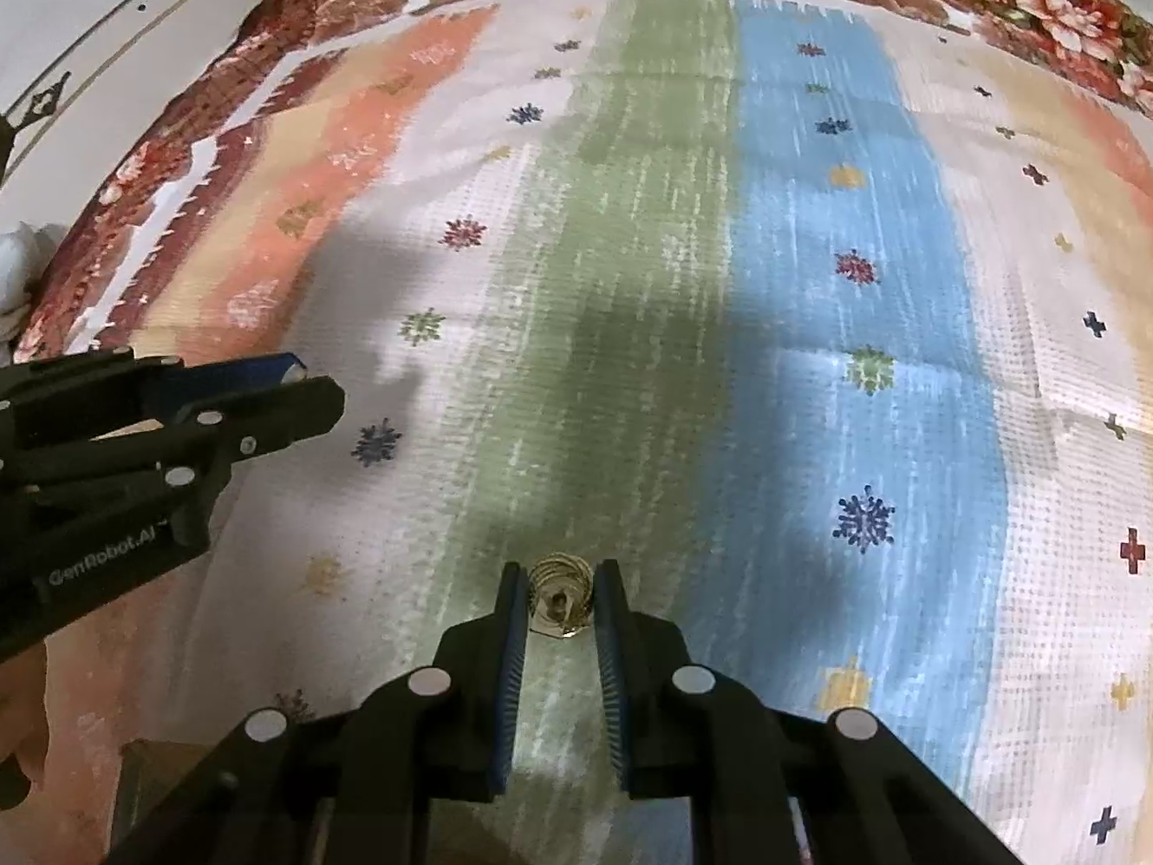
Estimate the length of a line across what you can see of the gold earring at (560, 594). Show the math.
Physical size ≈ 2.1 cm
Edge pixels: (559, 638), (562, 553)
Apparent size = sqrt((562 - 559)^2 + (638 - 553)^2) = 85 px
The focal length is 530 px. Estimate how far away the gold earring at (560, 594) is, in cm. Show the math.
Distance = focal length * physical size / apparent size = 530 * 2.1 / 85 = 13.1 cm
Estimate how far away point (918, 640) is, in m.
0.142
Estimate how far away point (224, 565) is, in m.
0.202
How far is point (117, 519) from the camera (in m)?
0.074
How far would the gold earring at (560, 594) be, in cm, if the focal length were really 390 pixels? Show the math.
Distance = focal length * physical size / apparent size = 390 * 2.1 / 85 = 9.6 cm
